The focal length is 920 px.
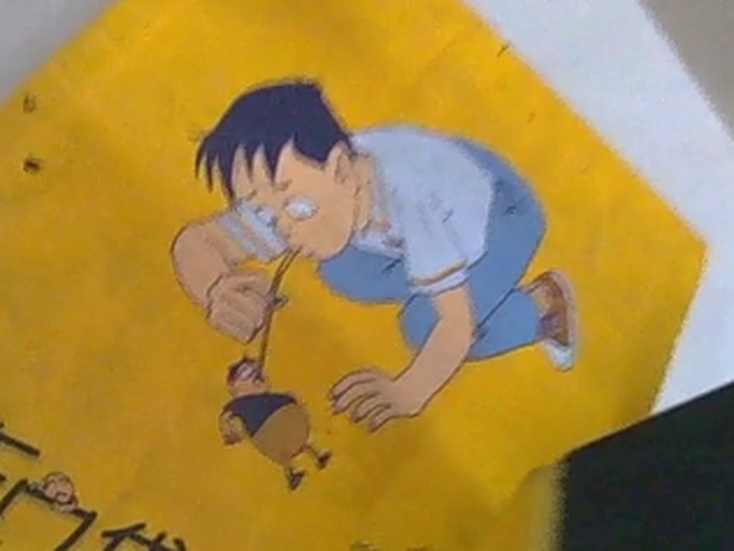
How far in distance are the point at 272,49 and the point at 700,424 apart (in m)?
0.121

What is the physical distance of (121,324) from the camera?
159mm

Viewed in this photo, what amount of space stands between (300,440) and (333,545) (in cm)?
2.0

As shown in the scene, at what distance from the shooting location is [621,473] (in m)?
0.117

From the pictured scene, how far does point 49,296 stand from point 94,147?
3.0 cm

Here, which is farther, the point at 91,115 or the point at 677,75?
the point at 677,75

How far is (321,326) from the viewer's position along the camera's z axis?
178 millimetres

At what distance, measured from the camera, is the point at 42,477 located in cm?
14.4

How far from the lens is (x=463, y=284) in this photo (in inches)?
7.81

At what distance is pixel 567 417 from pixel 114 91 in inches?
4.56

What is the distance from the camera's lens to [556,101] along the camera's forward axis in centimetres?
24.6

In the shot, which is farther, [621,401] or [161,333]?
[621,401]

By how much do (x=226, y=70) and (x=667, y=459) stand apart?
118mm

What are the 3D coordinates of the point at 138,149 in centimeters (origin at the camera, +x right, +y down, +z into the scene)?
(-4.1, -2.2, 17.3)

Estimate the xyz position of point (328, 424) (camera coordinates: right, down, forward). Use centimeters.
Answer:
(-0.7, 2.8, 17.1)

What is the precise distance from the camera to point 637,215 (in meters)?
0.238

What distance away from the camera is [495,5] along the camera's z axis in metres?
0.254

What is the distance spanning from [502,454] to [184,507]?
0.069 m

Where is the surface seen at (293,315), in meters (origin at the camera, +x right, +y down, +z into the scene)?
(-0.014, 0.008, 0.176)

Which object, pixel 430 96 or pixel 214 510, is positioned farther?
pixel 430 96

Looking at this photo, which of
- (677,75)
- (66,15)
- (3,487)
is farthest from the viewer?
(677,75)

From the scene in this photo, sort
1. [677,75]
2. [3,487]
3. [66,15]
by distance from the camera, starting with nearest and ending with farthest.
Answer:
1. [3,487]
2. [66,15]
3. [677,75]

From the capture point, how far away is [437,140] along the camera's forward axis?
21.0 centimetres
